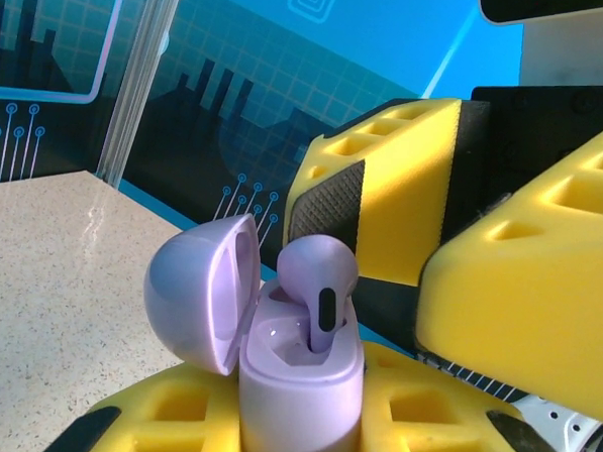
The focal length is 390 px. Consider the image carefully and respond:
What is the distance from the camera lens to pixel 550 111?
11.0 cm

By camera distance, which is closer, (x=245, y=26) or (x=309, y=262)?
(x=309, y=262)

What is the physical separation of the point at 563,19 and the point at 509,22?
0.53 inches

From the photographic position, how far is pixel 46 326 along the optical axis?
431 mm

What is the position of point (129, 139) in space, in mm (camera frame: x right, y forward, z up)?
(-353, 797, 177)

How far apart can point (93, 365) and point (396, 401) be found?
0.439 metres

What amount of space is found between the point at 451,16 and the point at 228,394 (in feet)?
2.233

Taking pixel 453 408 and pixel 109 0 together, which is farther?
pixel 109 0

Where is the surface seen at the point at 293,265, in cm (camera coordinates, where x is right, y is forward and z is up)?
(-0.2, 7.7, -0.8)

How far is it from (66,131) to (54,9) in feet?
0.678

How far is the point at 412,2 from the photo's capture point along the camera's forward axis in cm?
60.8

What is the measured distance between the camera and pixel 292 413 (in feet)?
0.184

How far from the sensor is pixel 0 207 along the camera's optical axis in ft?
1.862

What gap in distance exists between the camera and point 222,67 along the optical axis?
72.1cm

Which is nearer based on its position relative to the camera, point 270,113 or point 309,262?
point 309,262

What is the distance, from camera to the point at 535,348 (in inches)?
2.14

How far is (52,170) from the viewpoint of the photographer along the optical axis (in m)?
0.705
